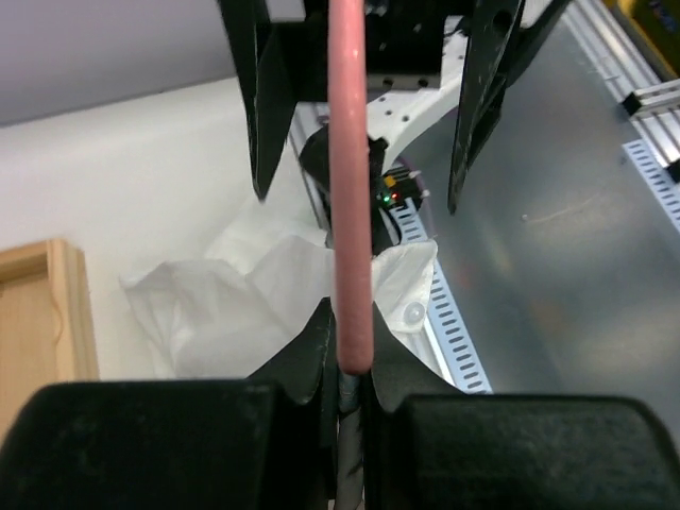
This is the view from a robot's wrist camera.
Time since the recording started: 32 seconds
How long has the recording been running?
32 seconds
quick q: the spot at <234, 308> under 63 cm from the cam?
yes
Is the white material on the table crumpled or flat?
The white material is crumpled.
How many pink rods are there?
There is one pink rod.
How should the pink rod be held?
Firmly but gently, without bending it
